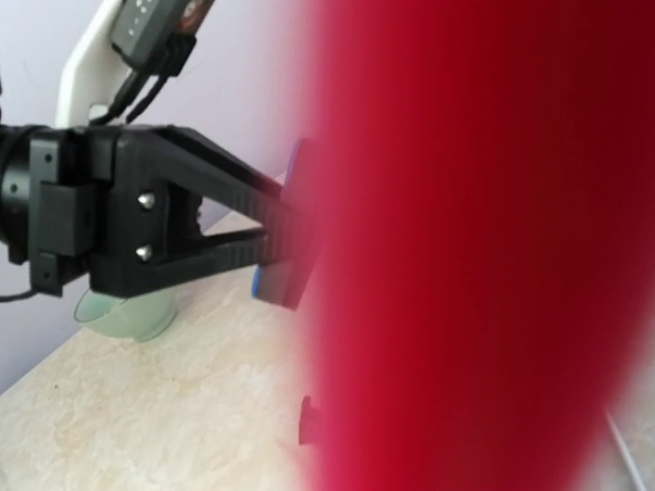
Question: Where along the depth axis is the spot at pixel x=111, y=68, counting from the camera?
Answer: 0.210 meters.

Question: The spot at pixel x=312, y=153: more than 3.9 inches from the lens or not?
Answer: Yes.

